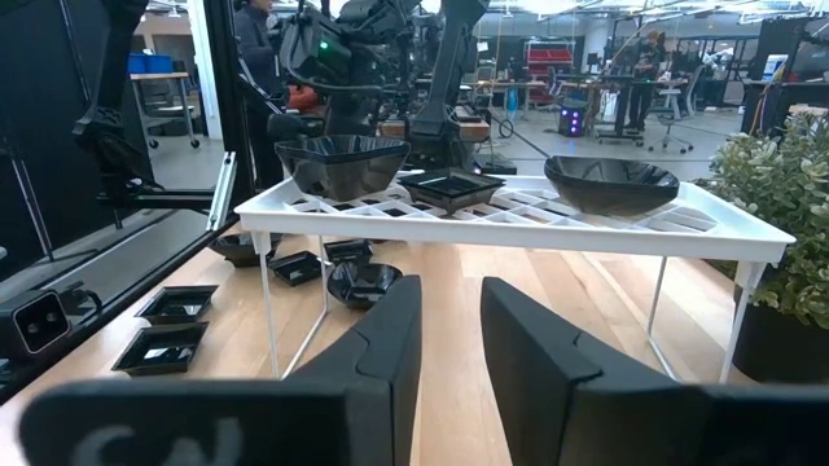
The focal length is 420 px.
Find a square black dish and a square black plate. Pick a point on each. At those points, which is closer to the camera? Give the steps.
Square black dish: at (450, 188), depth ~ 31.5 cm
Square black plate: at (176, 306), depth ~ 44.3 cm
Comparison: 31.5 < 44.3
Closer to the camera: square black dish
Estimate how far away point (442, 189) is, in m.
0.312
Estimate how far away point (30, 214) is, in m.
2.066
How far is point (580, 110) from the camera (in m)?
3.973
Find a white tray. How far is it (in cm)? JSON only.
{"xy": [697, 227], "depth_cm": 26.9}
